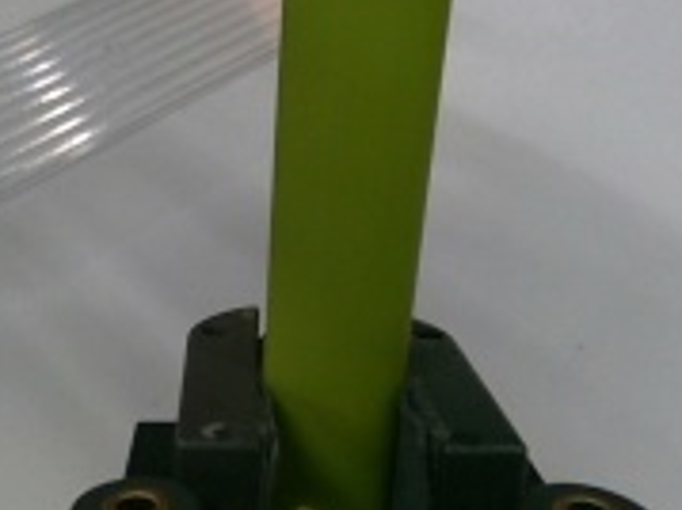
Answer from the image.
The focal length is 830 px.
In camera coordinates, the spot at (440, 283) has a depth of 23 centimeters.
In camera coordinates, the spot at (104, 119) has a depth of 28 centimeters.
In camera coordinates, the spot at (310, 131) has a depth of 8 centimeters.
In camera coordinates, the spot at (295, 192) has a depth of 8 centimeters.
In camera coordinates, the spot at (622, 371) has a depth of 21 centimeters.
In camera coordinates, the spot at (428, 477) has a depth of 8 centimeters.
